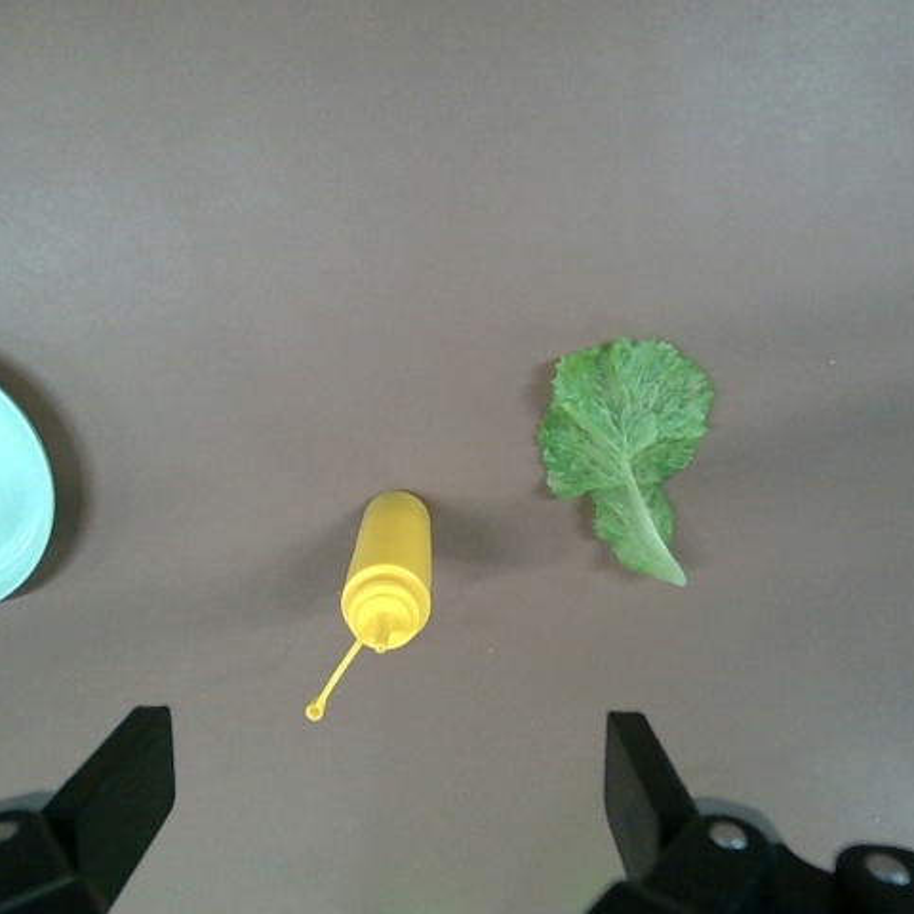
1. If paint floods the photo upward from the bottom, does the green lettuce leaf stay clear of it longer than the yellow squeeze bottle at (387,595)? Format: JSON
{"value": "yes"}
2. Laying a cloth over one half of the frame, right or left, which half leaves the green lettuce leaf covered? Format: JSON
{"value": "right"}
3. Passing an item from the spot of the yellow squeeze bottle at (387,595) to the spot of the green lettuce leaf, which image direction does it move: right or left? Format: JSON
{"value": "right"}
